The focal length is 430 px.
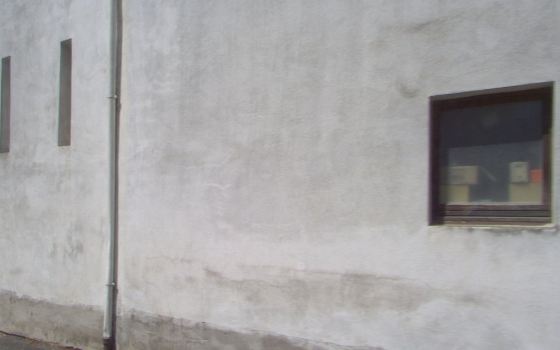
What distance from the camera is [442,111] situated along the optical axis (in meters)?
3.41

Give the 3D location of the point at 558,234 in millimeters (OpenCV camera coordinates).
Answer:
(1722, 366, 2893)

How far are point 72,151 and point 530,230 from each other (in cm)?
454

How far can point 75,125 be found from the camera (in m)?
4.92

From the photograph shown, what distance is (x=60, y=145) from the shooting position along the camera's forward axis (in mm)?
5021

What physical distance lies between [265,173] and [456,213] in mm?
1521

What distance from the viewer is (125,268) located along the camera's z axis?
14.5 ft

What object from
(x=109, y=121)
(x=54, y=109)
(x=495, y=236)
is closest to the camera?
(x=495, y=236)

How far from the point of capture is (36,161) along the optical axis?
17.1 feet

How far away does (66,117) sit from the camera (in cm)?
515

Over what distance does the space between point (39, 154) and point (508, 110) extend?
4.99 metres

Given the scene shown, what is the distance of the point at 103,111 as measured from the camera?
4.76 metres

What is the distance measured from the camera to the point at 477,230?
10.1 feet

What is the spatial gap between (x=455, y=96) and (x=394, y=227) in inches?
38.9

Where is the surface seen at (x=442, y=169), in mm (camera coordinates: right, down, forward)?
(1184, -35, 3364)

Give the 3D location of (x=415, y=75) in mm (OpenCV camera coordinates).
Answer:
(978, -692, 3369)

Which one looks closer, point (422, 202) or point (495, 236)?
point (495, 236)

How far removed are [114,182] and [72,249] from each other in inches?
40.6

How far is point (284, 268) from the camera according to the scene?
3.65 metres

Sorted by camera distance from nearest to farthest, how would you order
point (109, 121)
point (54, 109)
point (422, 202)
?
point (422, 202)
point (109, 121)
point (54, 109)

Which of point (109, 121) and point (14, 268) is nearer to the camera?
point (109, 121)

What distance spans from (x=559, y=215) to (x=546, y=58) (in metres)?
0.96
